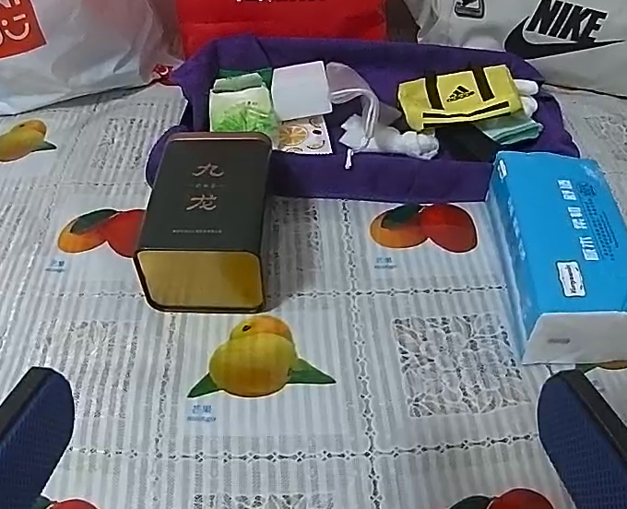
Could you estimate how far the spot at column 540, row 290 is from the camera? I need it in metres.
roughly 0.322 m
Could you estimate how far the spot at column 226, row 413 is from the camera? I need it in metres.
roughly 0.325 m
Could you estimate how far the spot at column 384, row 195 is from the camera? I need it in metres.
roughly 0.450 m
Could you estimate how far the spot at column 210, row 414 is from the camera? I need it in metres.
roughly 0.324 m
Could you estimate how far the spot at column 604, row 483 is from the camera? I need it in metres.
roughly 0.081 m
